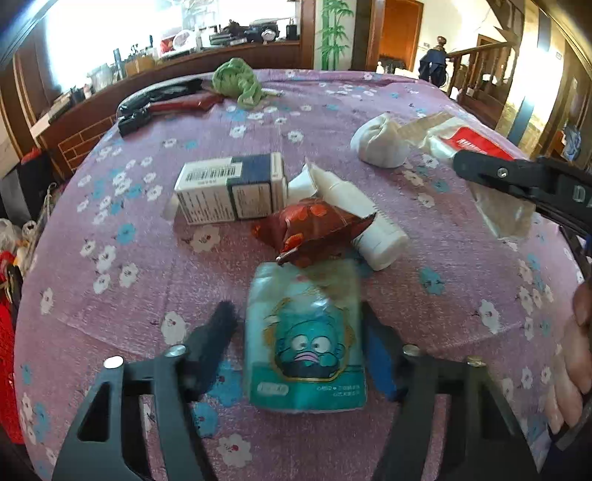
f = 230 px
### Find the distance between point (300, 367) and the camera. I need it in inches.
3.3 in

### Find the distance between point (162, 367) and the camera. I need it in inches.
2.4 in

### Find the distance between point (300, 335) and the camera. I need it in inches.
3.6 in

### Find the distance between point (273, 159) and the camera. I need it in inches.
6.0 in

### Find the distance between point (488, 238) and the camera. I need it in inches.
6.2 in

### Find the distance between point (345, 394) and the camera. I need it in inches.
3.1 in

